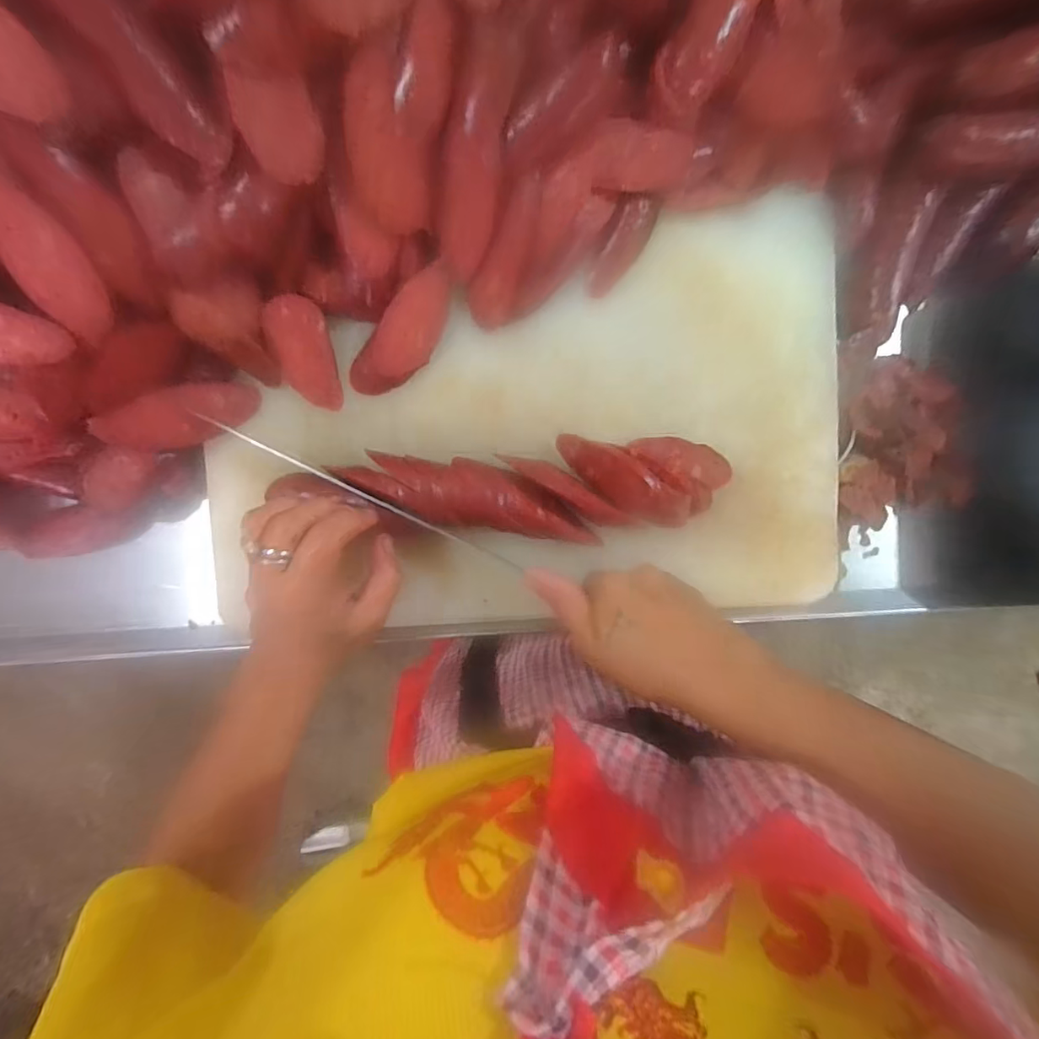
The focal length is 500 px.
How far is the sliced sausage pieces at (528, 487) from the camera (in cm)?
32.5
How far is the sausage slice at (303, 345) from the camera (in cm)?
33.0
